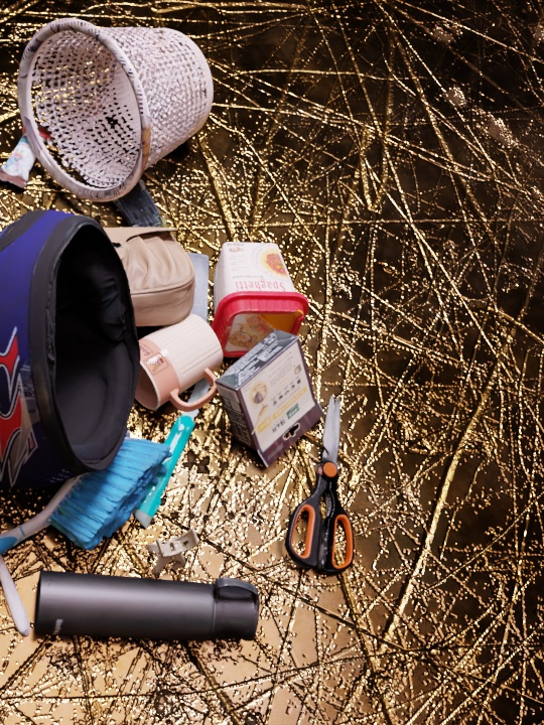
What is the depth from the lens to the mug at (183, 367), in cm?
113.5
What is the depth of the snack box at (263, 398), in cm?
114.2
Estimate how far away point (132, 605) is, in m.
0.98
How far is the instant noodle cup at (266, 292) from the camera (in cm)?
119.0
